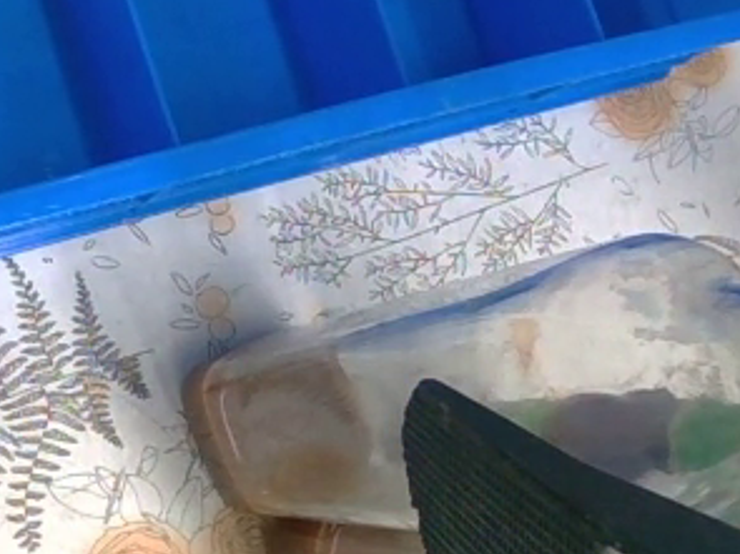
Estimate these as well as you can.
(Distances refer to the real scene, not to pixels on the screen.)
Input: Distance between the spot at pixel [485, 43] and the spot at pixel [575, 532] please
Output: I'd say 36.1 centimetres.
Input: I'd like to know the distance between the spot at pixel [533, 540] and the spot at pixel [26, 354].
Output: Estimated: 26.6 centimetres.
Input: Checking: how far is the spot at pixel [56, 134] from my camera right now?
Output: The spot at pixel [56, 134] sits about 35.7 centimetres away.
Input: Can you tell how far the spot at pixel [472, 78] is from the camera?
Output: I'd say 34.1 centimetres.
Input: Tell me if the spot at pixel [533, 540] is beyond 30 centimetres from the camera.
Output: No.
